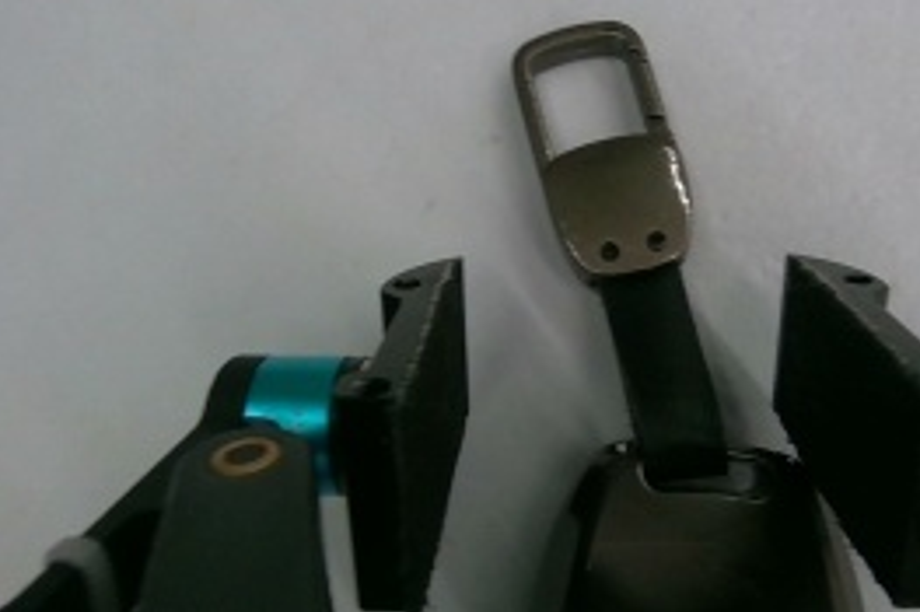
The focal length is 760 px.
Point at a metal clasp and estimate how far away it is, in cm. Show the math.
Pixel: (599, 134)
Opposite edges: (540, 166), (668, 131)
Apparent span = √((668 - 540)² + (166 - 131)²) = 133 px
Actual span ≈ 1.9 cm
Depth = focal length × actual span / apparent span = 760 × 1.9 / 133 = 10.9 cm
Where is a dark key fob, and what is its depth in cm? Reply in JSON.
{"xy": [697, 568], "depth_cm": 8.8}
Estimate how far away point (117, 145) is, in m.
0.12
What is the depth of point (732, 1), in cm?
12.5
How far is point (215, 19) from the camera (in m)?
0.13
